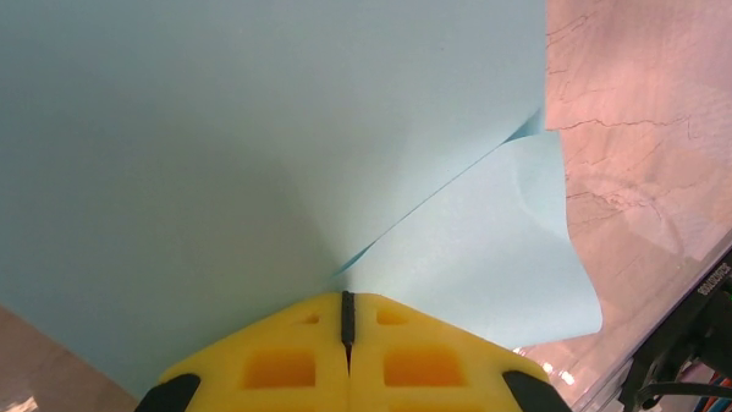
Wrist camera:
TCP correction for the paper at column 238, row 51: 14 millimetres left, then 56 millimetres up
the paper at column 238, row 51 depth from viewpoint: 61 millimetres
